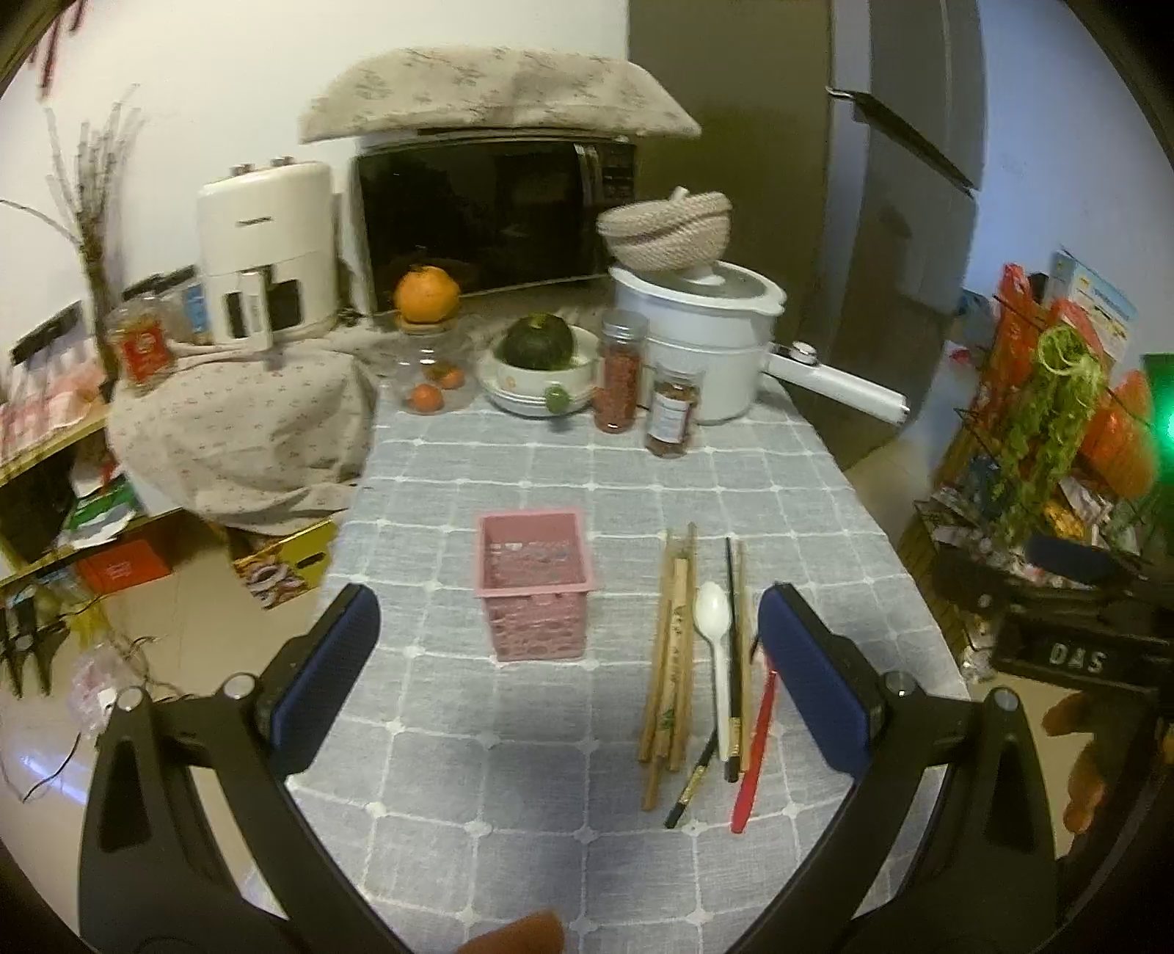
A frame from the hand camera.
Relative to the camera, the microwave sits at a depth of 0.58 meters.
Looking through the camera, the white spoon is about 0.36 meters away.
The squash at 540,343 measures 0.09 meters across.
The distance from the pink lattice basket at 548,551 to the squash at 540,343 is 0.32 meters.
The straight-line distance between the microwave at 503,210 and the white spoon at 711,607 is 0.58 meters.
